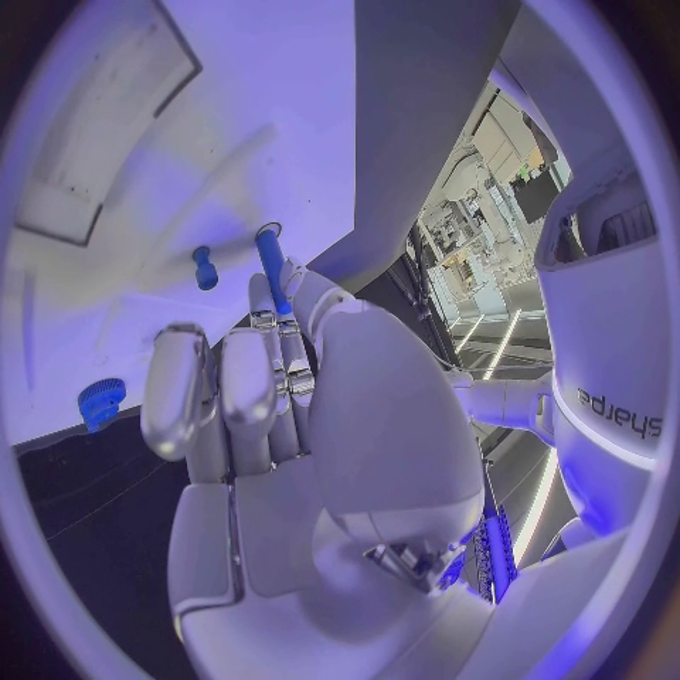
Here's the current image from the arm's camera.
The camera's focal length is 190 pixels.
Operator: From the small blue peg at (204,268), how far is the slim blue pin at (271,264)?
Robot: The 3D distance between the small blue peg at (204,268) and the slim blue pin at (271,264) comes to 4.6 centimetres.
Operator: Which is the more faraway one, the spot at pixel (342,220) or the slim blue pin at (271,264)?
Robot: Given the spot at pixel (342,220) and the slim blue pin at (271,264), the farther one from the lens is the spot at pixel (342,220).
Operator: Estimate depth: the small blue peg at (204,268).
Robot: The depth at the small blue peg at (204,268) is 9.4 centimetres.
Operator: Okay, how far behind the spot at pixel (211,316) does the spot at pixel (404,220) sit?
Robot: The spot at pixel (404,220) sits deeper in the scene than the spot at pixel (211,316), by 13.1 centimetres.
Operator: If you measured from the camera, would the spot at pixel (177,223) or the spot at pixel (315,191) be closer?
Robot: In the comparison between the spot at pixel (177,223) and the spot at pixel (315,191), the closer to the camera is the spot at pixel (177,223).
